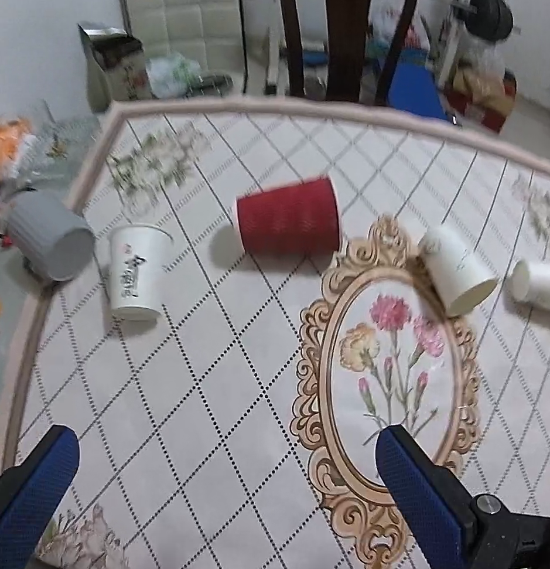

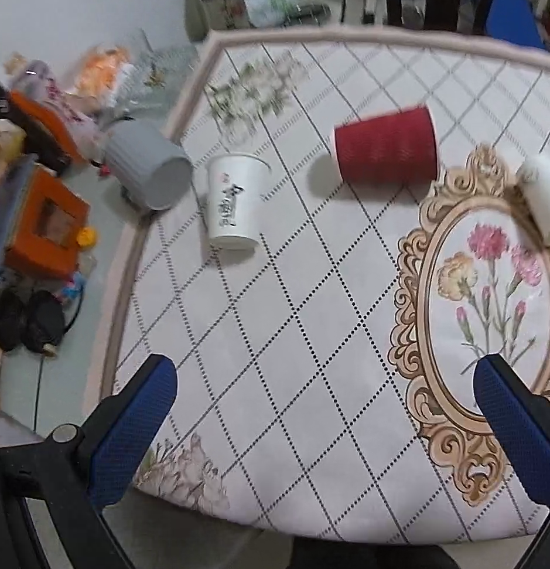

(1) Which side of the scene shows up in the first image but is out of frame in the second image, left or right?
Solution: Right.
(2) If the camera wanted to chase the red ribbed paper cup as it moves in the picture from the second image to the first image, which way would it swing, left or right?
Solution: Left.
